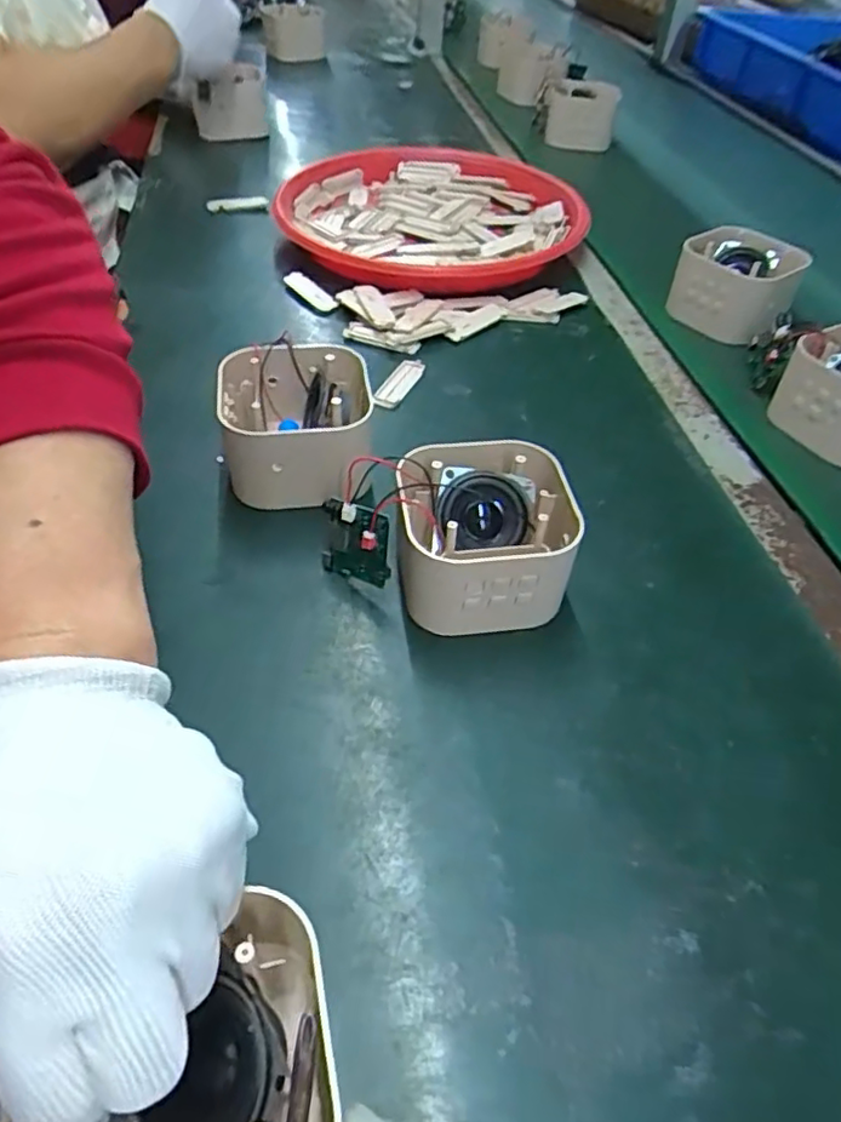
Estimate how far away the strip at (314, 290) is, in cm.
60.8
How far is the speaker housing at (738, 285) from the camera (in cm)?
60.8
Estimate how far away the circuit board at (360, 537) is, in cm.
38.4
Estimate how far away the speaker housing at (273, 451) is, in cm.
44.2
